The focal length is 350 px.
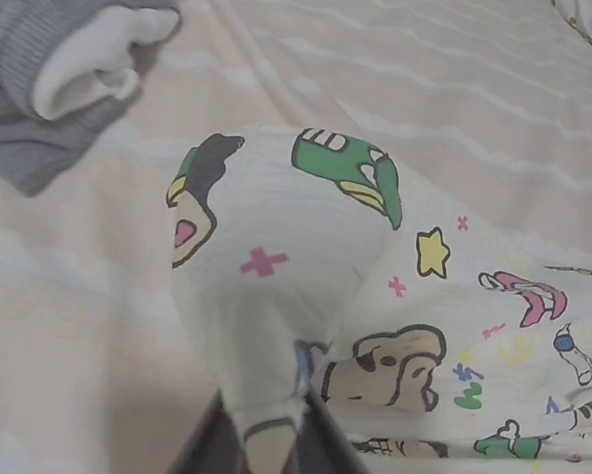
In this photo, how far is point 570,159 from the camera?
10.88 inches

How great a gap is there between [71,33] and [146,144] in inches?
2.57

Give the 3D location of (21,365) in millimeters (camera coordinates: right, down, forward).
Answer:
(-99, 51, 103)

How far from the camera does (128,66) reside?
15.8 cm

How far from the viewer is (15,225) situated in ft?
0.41

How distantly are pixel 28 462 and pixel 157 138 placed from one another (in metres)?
0.15

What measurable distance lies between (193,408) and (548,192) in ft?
0.91

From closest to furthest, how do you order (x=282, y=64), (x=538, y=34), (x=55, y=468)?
(x=55, y=468), (x=282, y=64), (x=538, y=34)

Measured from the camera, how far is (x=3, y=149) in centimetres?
12.7

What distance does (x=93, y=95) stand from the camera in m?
0.14

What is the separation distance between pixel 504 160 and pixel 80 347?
28.5cm

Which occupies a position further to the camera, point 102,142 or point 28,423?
point 102,142

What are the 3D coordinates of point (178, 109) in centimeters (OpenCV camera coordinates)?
(-6.5, -7.0, 17.8)

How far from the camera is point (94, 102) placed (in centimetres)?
14.5

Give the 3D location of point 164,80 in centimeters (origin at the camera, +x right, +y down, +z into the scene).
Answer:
(-7.9, -9.3, 18.6)

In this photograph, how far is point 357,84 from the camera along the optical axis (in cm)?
23.3

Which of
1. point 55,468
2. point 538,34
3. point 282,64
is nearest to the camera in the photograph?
point 55,468

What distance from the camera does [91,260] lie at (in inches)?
5.06

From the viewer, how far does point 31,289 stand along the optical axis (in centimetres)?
11.6

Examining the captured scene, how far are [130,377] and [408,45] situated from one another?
335 millimetres

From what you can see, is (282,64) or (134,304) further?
(282,64)

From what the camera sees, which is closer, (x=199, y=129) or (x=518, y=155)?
(x=199, y=129)
